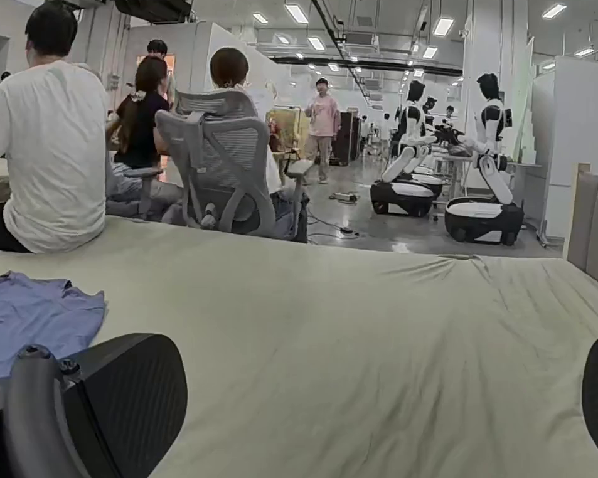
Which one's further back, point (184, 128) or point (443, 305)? point (184, 128)
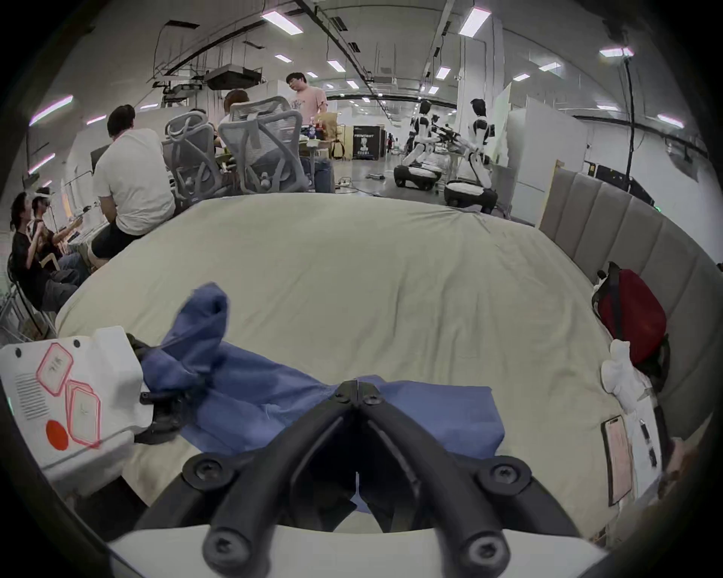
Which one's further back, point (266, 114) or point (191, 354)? point (266, 114)
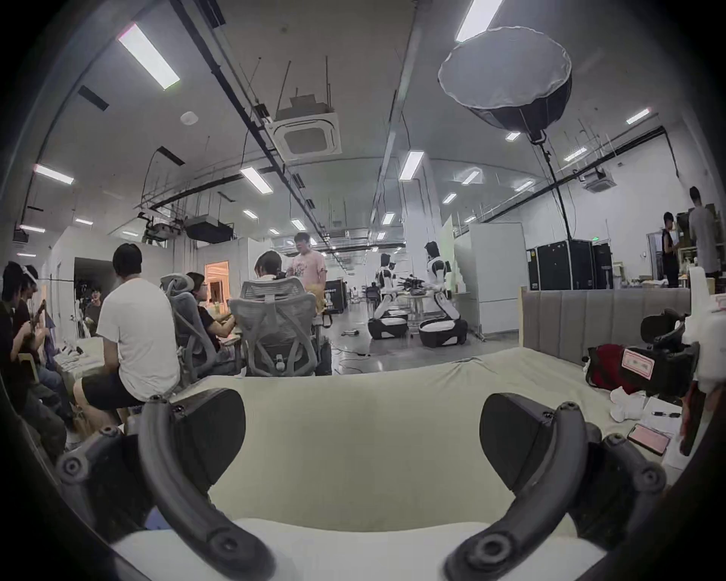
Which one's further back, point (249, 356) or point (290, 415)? point (249, 356)
